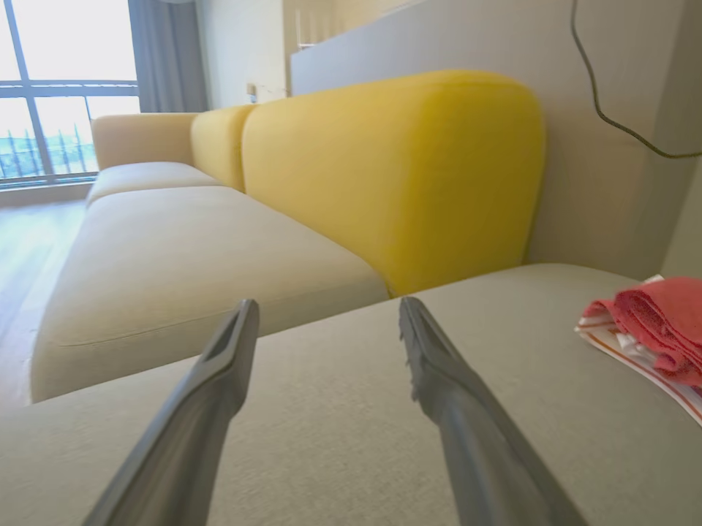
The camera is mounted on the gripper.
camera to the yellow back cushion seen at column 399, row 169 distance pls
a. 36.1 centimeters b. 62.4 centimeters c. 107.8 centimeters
b
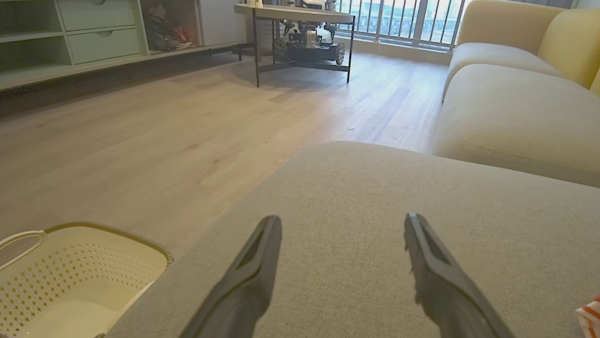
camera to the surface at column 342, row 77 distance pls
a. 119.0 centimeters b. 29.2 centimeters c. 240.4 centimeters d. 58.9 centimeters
c
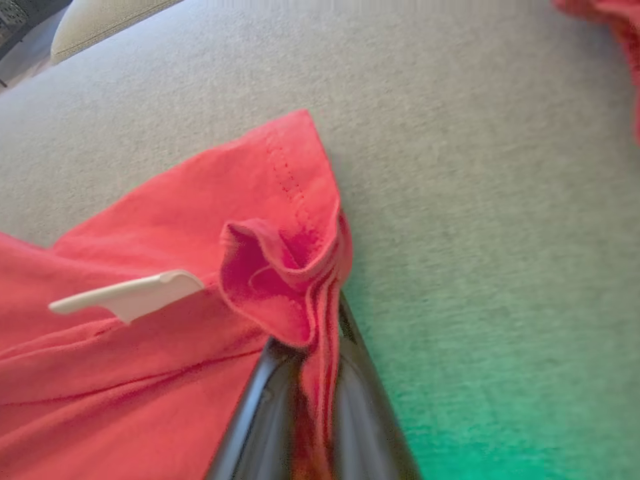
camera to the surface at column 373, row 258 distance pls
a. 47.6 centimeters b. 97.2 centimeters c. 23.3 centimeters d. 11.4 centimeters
d
